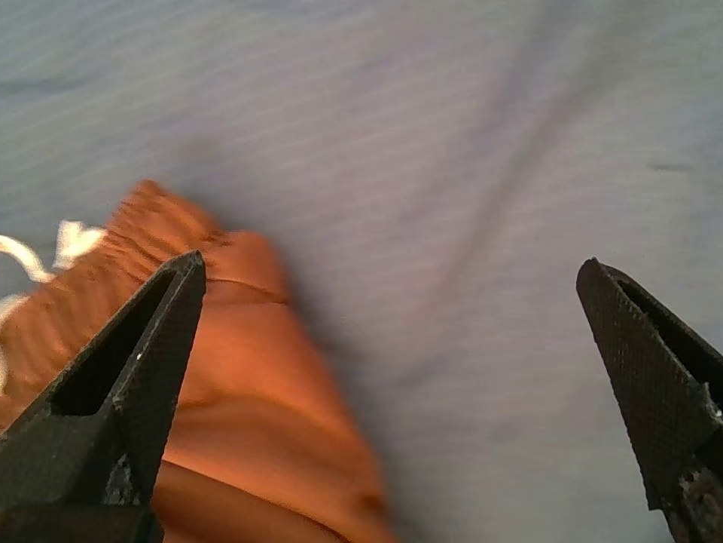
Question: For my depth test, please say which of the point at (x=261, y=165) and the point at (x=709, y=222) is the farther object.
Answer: point at (x=261, y=165)

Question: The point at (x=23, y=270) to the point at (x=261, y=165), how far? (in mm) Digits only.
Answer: 132

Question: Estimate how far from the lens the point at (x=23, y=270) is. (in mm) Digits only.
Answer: 227

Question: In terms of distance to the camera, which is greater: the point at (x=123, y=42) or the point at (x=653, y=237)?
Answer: point at (x=123, y=42)

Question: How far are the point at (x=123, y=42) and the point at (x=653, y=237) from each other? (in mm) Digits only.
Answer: 220

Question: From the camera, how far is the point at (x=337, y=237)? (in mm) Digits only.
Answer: 191

